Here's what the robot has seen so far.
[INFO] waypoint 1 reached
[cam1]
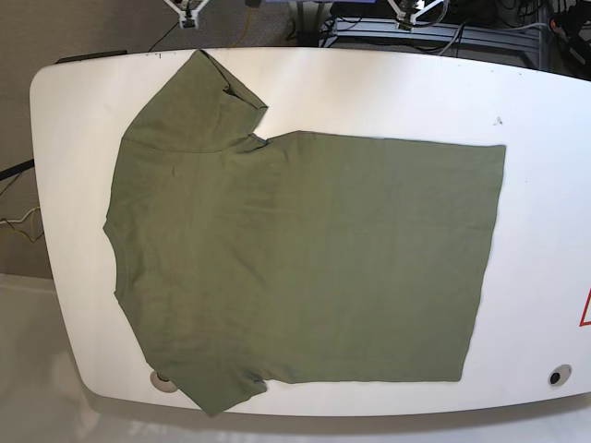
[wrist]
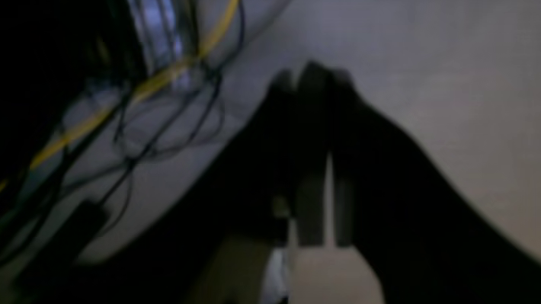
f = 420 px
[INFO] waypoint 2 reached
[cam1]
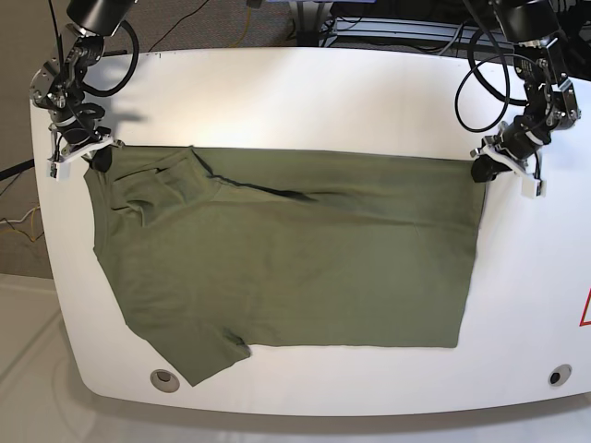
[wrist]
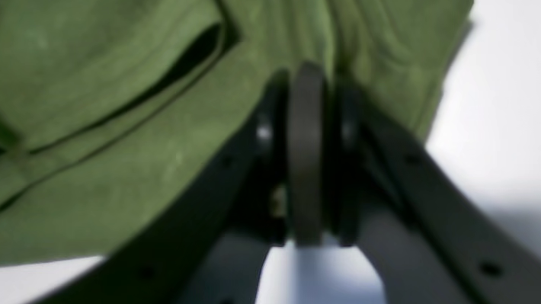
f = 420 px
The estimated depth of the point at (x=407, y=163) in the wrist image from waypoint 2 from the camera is 81 millimetres.
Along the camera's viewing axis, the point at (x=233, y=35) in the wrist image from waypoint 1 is 669 millimetres out.
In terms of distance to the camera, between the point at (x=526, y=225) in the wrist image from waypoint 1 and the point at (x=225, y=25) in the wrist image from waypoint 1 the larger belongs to the point at (x=526, y=225) in the wrist image from waypoint 1.
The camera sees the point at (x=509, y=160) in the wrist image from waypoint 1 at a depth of 868 millimetres.
